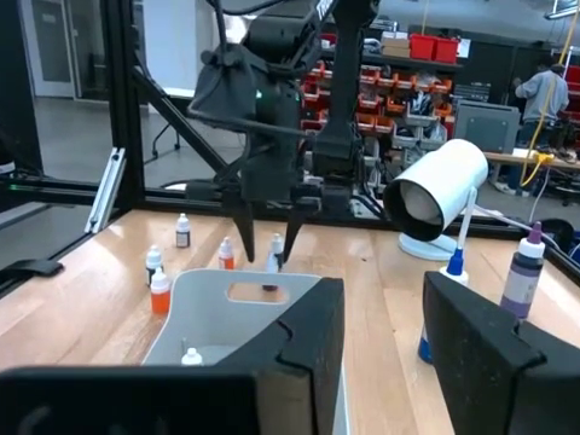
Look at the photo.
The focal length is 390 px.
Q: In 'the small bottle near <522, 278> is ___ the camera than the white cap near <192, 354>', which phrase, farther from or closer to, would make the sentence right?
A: farther from
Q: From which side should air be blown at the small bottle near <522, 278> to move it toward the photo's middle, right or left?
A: right
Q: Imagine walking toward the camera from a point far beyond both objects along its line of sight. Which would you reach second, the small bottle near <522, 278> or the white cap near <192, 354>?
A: the white cap
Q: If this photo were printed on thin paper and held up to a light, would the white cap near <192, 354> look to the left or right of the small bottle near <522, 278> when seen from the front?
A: left
